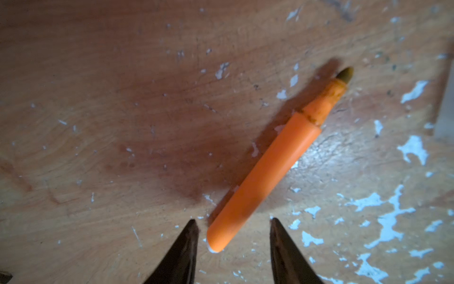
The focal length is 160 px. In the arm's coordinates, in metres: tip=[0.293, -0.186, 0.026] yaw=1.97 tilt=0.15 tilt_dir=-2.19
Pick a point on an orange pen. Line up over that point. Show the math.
Orange pen: at (265, 167)
Spot straight below the gripper: (229, 224)
Error right in the image ≈ 0.019 m
Error up in the image ≈ 0.037 m
Image right, in the arm's axes = (cos(yaw), sin(yaw)) = (cos(1.97), sin(1.97)) = (-0.389, 0.921)
Image up, in the arm's axes = (-sin(yaw), cos(yaw)) = (-0.921, -0.389)
Move = error right · image right + error up · image up = 0.019 · (-0.389, 0.921) + 0.037 · (-0.921, -0.389) = (-0.041, 0.003) m
New position = tip + move = (0.293, -0.186) + (-0.041, 0.003) = (0.252, -0.183) m
Distance to move = √((-0.041)² + 0.003²) = 0.041 m
Lined up to begin with (within 0.02 m)? 0.041 ≥ 0.02, so no
